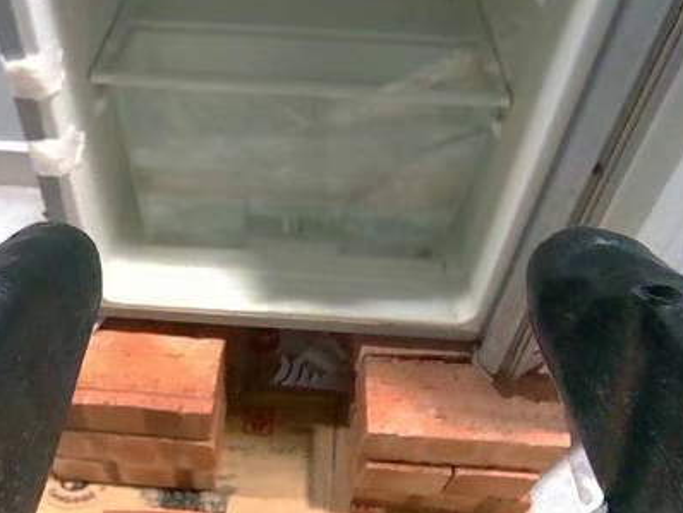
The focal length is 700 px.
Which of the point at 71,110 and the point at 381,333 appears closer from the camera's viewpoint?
the point at 71,110

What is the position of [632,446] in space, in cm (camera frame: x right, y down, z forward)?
(3.1, 2.0, 7.9)

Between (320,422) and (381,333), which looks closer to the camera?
(381,333)

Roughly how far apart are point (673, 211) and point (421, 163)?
0.247 m

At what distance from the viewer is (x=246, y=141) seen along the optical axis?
68.5cm

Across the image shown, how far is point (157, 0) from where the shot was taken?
29.51 inches

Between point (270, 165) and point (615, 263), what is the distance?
0.639 m

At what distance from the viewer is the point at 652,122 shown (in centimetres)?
49.4

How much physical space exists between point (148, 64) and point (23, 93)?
195 millimetres

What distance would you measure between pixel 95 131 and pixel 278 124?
17.5 centimetres

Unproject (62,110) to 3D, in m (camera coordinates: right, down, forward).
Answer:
(-0.231, -0.121, 0.549)

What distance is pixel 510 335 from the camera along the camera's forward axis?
0.697m

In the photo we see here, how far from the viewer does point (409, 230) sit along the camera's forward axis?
2.572 feet

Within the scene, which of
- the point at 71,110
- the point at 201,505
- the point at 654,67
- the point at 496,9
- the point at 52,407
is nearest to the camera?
the point at 52,407

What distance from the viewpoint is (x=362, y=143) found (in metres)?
0.686

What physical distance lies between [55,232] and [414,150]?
621 millimetres

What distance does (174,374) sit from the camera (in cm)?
73.8

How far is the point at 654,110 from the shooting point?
19.17 inches

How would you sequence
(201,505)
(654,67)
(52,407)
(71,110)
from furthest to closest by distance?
(201,505)
(71,110)
(654,67)
(52,407)

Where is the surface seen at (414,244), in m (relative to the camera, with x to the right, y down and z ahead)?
(0.081, -0.015, 0.800)

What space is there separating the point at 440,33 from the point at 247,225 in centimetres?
29.9

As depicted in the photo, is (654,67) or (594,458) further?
(654,67)

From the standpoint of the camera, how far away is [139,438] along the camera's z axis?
75.6 cm
